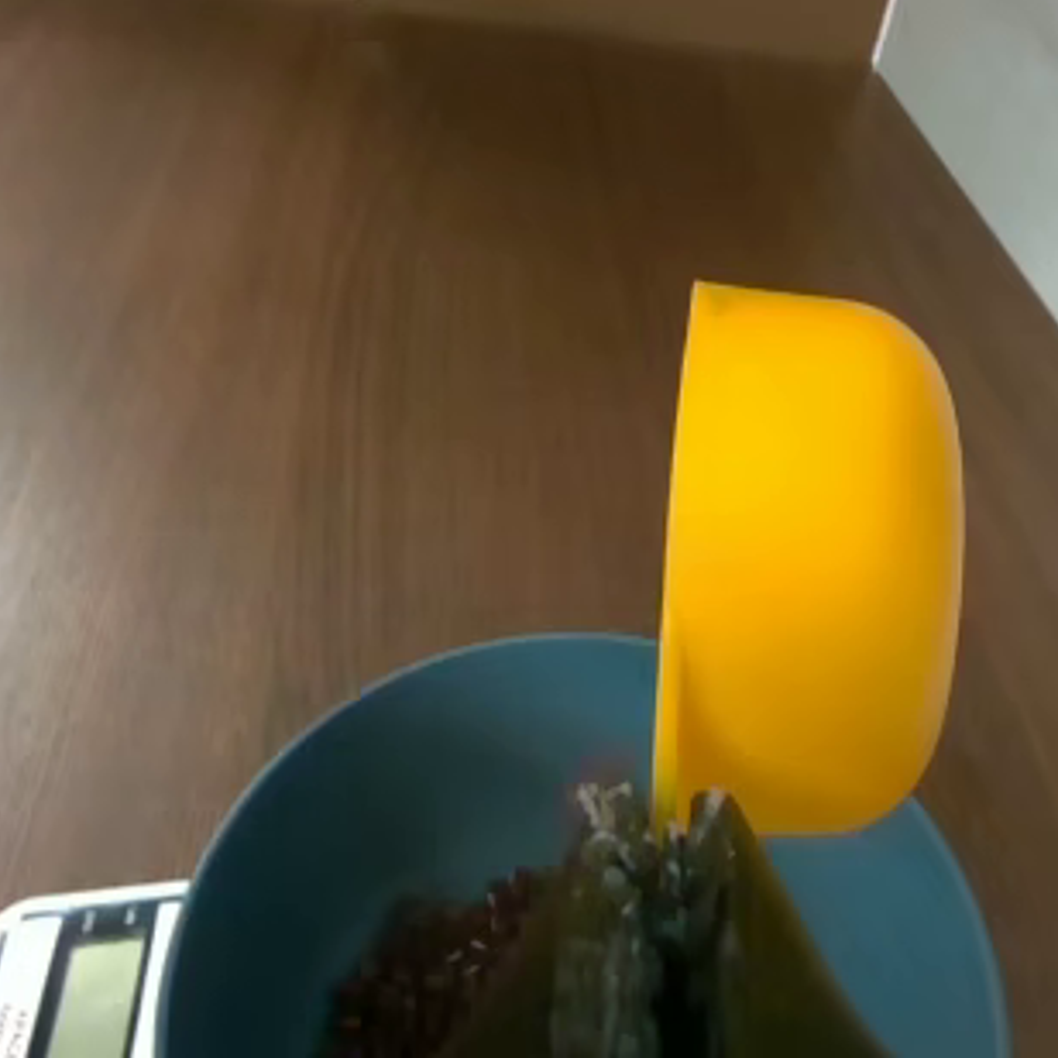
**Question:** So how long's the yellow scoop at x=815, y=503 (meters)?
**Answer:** It's 0.06 meters long.

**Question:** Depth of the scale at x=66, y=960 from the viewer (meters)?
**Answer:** 0.29 meters, roughly.

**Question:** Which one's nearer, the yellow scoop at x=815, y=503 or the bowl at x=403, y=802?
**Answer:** It looks like the yellow scoop is nearer.

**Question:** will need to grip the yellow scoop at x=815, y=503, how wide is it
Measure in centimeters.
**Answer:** Around 3 centimeters across.

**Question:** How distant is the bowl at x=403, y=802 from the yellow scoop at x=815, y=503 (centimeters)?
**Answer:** It's about 21 centimeters.

